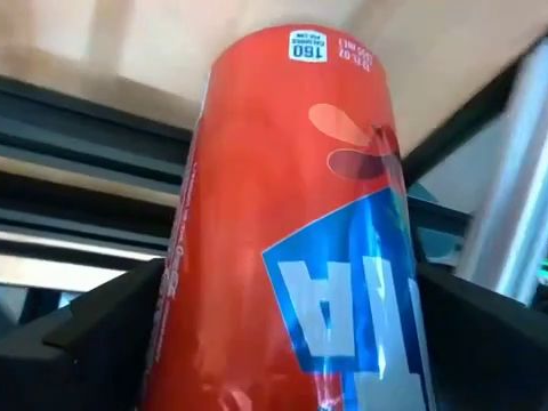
Seen from the camera, the point at <520, 210> lies at a depth of 13 centimetres.
The range from the camera to the point at <230, 195> is 8 centimetres.
Measured from the camera, the point at <218, 164> is 9 centimetres away.
Given the point at <521, 153> and the point at <372, 109>, the farther one from the lens is the point at <521, 153>.
From the lens, the point at <106, 300> is about 7 centimetres away.
